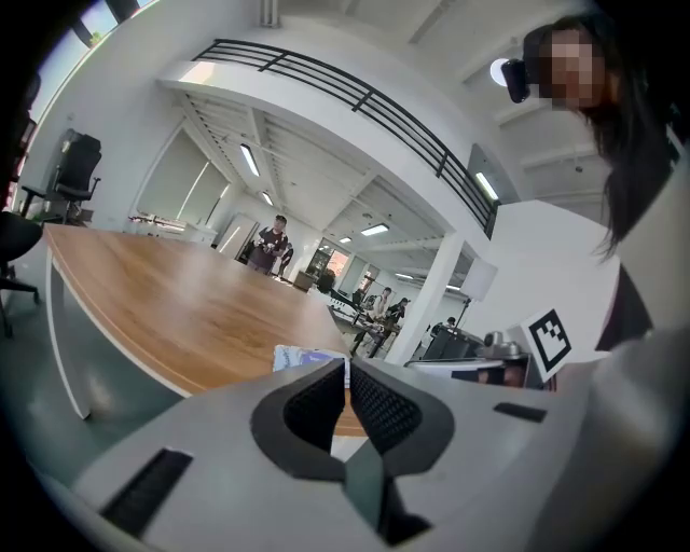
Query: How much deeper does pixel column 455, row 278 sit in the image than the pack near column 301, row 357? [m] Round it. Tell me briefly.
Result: Looks like 3.4 meters.
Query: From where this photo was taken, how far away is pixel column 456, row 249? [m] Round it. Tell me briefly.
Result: 2.1 meters from the camera.
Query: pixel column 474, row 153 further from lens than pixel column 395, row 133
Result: Yep.
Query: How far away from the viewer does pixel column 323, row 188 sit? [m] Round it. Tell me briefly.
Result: Maybe 3.2 meters.
